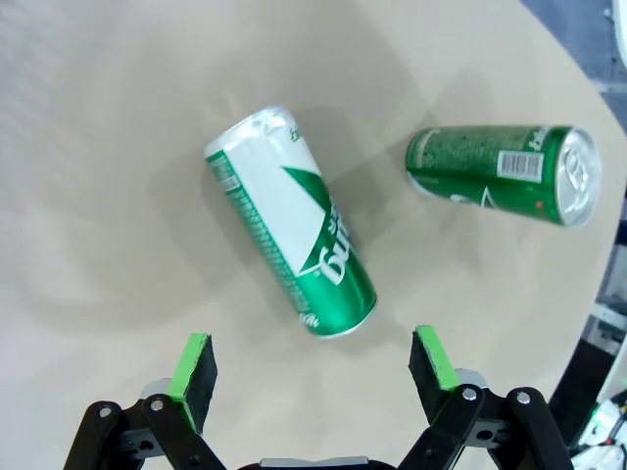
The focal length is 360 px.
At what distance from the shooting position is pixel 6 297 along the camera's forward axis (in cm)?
17.3

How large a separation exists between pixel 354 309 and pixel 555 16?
209.4 cm

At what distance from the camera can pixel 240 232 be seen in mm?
221

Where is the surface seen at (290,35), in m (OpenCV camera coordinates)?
(-0.014, -0.132, 0.202)

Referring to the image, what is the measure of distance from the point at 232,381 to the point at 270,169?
0.16 meters

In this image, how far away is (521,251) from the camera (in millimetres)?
318

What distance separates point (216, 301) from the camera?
226 millimetres

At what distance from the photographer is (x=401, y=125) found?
0.24 metres

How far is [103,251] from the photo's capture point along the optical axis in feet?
0.64

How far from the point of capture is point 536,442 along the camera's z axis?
0.221 feet

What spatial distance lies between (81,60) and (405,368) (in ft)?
1.12

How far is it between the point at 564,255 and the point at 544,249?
0.177 feet

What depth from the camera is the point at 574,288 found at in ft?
1.25

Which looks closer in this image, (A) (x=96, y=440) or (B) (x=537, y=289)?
(A) (x=96, y=440)

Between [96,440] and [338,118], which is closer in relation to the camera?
[96,440]

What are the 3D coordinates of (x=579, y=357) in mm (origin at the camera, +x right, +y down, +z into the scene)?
(1329, 578, 1347)

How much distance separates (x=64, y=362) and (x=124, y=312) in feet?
0.22

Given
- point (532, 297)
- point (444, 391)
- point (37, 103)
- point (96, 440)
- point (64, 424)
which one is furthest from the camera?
point (532, 297)

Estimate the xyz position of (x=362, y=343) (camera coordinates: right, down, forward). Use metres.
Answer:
(0.040, 0.080, 0.273)

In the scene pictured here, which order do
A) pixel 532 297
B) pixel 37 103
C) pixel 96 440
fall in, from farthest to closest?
pixel 532 297, pixel 37 103, pixel 96 440

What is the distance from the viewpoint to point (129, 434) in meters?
0.08

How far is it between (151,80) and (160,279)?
0.403 ft
